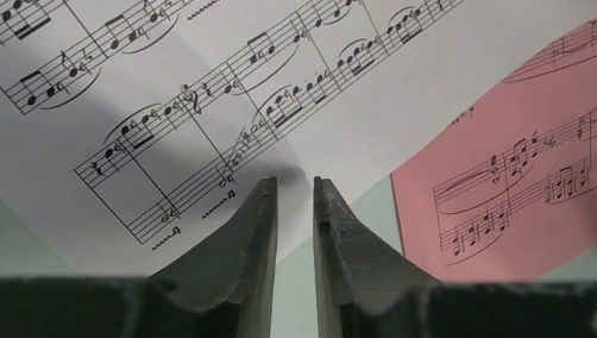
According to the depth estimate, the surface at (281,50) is 140 millimetres from the camera.
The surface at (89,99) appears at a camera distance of 124 millimetres.
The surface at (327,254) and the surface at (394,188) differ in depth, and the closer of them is the surface at (327,254).
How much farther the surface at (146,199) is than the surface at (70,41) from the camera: 22 millimetres.
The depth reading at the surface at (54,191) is 129 millimetres.
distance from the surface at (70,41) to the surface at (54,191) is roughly 38 millimetres
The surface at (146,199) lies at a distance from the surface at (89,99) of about 31 millimetres.
